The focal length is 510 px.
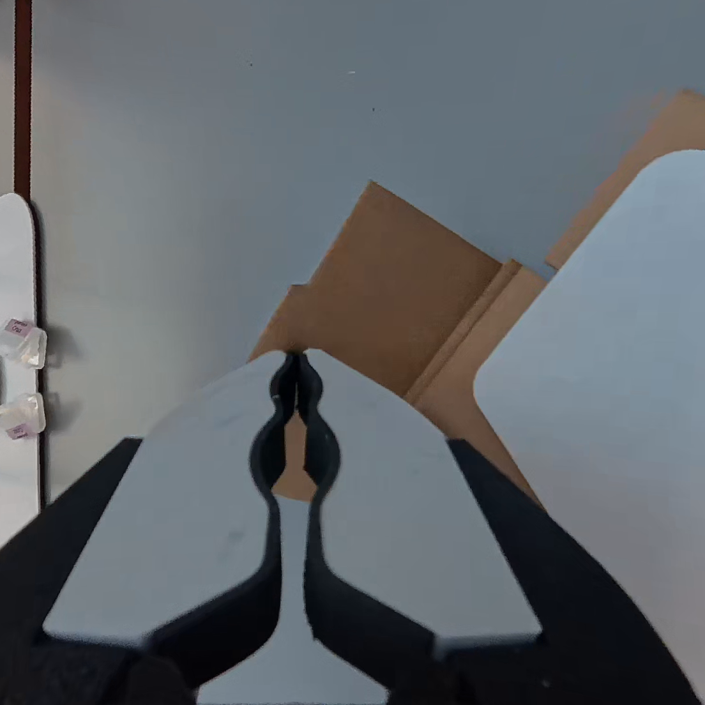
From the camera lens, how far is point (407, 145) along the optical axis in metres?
0.17

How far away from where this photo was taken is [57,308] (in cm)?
27.3

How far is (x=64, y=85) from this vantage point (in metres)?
0.27

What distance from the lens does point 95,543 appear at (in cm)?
6.8

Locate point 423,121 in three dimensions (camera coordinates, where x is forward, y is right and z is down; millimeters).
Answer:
(171, 20, -71)

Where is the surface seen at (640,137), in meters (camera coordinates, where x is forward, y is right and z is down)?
(0.142, 0.069, -0.052)

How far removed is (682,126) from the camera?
138mm

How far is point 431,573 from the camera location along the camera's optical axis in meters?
0.07

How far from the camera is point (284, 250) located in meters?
0.20

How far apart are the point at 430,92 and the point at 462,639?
0.16 meters

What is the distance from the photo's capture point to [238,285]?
0.677 feet

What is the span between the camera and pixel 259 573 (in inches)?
2.64

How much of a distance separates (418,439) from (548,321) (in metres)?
0.07

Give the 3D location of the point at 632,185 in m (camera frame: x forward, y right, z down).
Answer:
(0.142, 0.068, -0.040)
